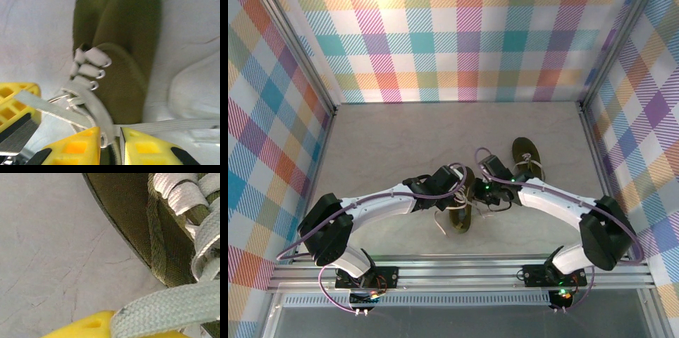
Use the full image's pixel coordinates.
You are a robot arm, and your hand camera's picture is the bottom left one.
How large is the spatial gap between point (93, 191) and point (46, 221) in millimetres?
56

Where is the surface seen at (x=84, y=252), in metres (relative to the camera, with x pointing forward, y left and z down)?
(0.177, 0.017, -0.003)

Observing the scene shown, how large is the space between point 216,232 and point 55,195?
12.4cm

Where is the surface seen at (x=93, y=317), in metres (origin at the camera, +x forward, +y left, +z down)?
(0.087, 0.005, 0.019)

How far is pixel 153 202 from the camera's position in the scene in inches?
4.98

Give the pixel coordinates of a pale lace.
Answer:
(219, 296)

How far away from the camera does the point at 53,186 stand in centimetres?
18.0

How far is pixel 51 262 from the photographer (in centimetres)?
18.3

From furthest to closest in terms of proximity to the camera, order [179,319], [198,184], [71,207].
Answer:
[71,207]
[198,184]
[179,319]

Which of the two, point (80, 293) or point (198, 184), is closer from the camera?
point (198, 184)

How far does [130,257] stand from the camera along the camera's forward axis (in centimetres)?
16.9

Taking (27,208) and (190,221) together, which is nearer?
(190,221)

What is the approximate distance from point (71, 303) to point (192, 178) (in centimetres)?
11.6

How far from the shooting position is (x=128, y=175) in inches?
5.18

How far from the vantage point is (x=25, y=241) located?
187 millimetres

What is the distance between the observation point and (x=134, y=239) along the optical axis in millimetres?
133

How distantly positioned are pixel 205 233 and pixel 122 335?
0.043 m

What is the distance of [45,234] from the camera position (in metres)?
0.183
